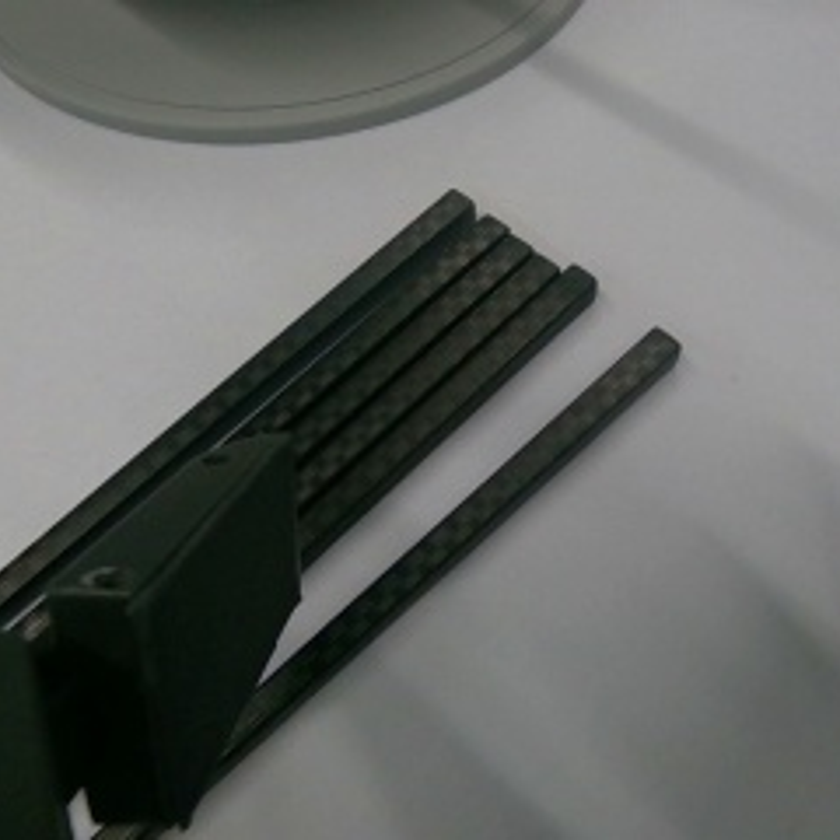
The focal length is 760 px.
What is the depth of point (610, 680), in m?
0.109
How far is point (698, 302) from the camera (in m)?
0.139
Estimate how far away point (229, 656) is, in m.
0.075
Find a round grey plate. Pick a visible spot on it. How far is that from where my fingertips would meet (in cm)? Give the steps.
Where the fingertips would meet: at (569, 478), depth ≈ 11.2 cm
Round grey plate: at (260, 78), depth ≈ 16.1 cm
Forward = object depth - fingertip depth = 16.1 - 11.2 = 4.9 cm
Right of the fingertips ≈ -6.2 cm
Down from the fingertips ≈ -8.1 cm
Total distance = √(forward² + right² + down²) = √(4.9² + (-6.2)² + (-8.1)²) = 11.3 cm
